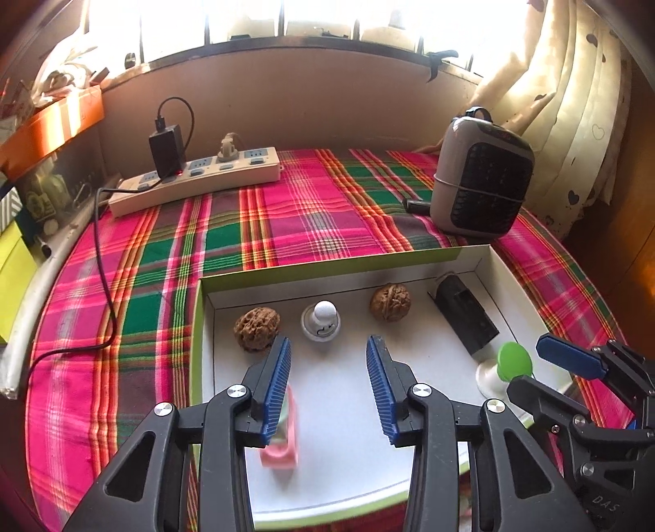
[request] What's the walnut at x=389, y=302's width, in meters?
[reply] Just about 0.028 m.
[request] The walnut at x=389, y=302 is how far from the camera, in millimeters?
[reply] Depth: 161 mm.
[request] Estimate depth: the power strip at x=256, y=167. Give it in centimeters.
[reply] I'd say 28.8 cm.
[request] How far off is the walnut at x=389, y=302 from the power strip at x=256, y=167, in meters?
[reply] I'd say 0.240 m.
